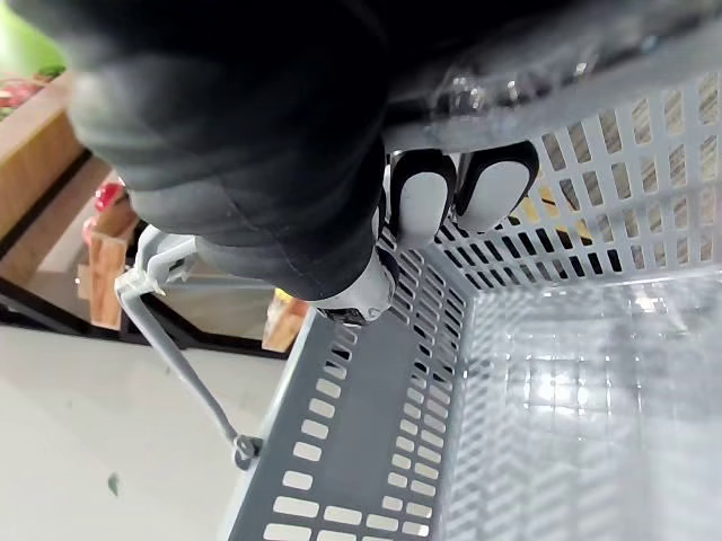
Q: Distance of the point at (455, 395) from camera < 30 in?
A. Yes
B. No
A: A.
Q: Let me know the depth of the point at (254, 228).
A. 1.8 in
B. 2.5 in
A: B.
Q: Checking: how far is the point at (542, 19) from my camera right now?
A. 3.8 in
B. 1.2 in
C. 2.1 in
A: C.
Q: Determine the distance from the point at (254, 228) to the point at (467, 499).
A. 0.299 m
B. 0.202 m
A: A.
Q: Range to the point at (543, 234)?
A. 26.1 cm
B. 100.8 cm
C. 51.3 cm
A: A.
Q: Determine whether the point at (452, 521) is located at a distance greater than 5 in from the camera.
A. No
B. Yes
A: B.
